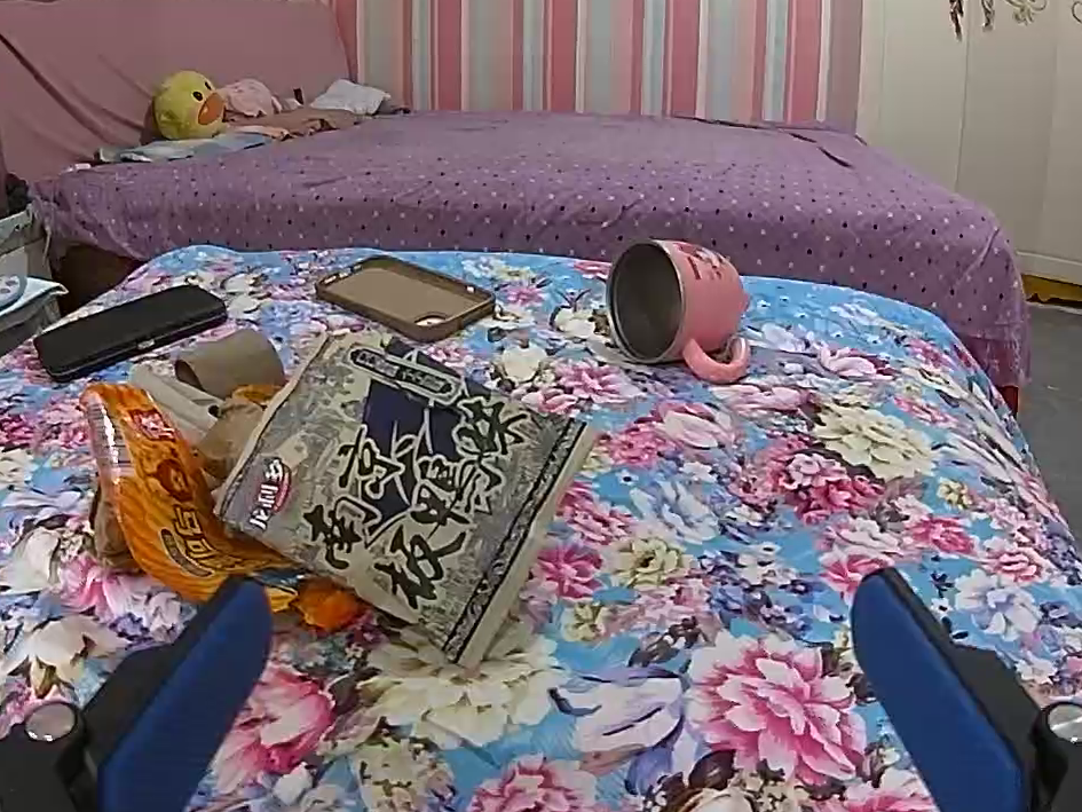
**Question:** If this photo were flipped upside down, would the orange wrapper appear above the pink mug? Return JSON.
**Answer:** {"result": "yes"}

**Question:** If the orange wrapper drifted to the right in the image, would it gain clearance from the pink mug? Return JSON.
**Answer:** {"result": "no"}

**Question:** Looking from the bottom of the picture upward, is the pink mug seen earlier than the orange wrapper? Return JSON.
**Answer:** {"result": "no"}

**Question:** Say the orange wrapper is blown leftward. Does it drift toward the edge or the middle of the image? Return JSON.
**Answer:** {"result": "the edge"}

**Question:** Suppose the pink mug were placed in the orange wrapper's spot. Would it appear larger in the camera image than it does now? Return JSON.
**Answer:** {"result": "yes"}

